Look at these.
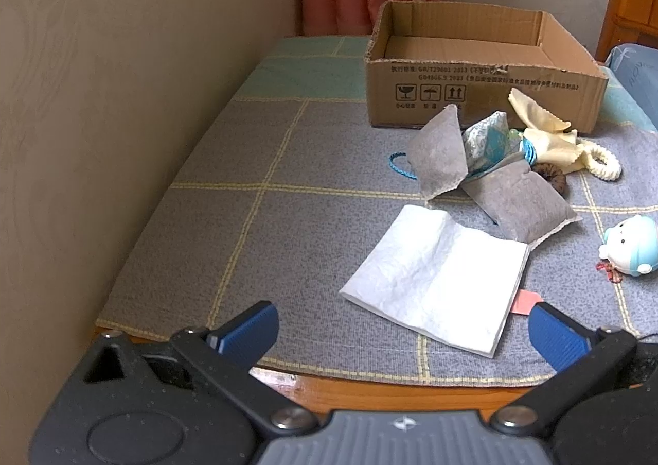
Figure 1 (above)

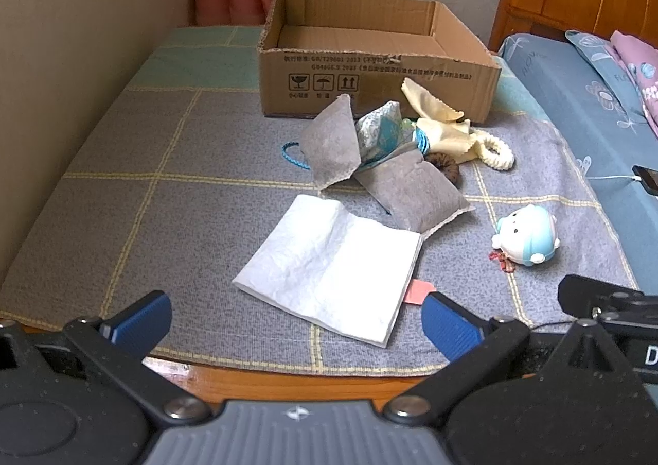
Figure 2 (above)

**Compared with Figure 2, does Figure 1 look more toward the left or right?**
left

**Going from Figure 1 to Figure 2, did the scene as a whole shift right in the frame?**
no

